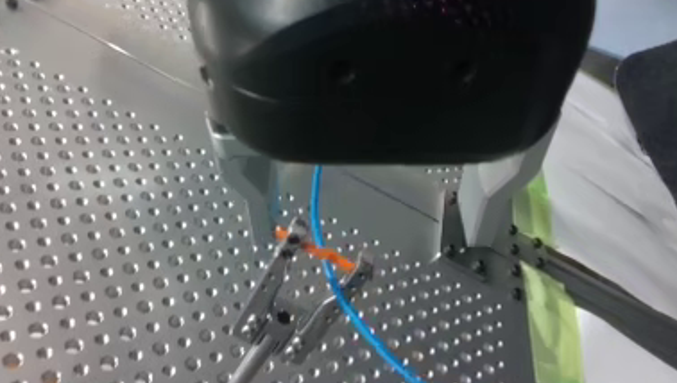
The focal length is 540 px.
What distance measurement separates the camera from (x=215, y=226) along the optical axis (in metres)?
0.385

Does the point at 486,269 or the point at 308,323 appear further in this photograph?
the point at 486,269

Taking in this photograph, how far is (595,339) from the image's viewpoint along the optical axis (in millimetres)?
483

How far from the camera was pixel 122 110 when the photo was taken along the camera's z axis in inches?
16.78

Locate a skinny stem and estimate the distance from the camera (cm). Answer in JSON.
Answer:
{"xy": [248, 364], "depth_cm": 22.3}

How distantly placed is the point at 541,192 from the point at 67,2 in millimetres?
534

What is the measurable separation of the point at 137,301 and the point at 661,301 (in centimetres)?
56.0

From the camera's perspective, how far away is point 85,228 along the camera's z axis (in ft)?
1.107

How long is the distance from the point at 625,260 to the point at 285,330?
0.553 m

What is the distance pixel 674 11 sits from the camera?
1.314m

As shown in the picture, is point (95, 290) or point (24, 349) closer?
point (24, 349)

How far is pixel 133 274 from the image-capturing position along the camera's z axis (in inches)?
12.98

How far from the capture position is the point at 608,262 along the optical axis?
60.7 cm

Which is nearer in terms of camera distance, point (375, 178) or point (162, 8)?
point (375, 178)

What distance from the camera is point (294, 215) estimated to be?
0.430 m

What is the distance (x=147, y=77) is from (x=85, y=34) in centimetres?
6.5

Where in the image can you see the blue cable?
(330, 276)

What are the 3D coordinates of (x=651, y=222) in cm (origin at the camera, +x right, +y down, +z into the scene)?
(42.7, 4.3, 75.2)

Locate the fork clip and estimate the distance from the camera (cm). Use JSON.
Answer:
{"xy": [287, 317], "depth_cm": 20.8}

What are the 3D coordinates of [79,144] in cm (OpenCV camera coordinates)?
(-18.2, -3.3, 38.3)
